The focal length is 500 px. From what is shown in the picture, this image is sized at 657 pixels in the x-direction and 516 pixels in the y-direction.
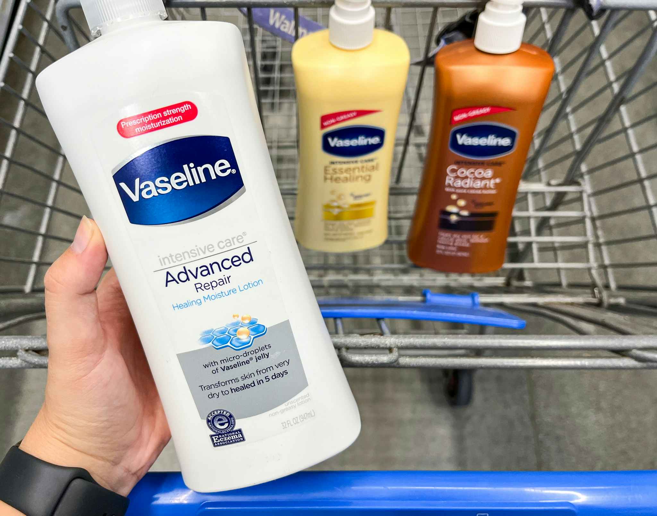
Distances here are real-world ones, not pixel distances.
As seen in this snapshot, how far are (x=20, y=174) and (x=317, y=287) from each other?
21.9 inches

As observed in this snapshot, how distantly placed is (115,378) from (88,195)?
0.52ft

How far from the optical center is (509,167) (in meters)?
0.46

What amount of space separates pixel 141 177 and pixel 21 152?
2.13ft

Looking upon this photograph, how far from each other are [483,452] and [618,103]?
53cm

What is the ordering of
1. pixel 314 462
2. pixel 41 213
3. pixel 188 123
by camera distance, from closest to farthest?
pixel 188 123, pixel 314 462, pixel 41 213

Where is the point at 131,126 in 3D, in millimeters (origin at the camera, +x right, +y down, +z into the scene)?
(-129, -86, 324)

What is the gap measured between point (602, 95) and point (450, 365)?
79cm

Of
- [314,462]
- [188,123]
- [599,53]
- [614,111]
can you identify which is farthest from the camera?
[599,53]

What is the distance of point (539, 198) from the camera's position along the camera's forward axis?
0.83 m

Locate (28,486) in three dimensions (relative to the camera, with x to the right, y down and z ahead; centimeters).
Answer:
(-22, 17, 36)

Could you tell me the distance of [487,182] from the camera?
1.54 ft

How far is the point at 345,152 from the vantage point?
461 millimetres

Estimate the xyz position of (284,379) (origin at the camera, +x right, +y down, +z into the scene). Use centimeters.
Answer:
(-3, 9, 38)

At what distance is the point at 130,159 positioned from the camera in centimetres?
33

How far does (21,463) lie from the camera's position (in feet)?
1.22

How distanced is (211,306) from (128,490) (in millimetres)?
193

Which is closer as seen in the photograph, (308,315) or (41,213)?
(308,315)

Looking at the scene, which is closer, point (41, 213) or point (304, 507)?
point (304, 507)

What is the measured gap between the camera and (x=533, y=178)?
782 mm

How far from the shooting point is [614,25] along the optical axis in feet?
1.32

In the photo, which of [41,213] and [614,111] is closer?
[614,111]

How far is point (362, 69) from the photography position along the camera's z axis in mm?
412
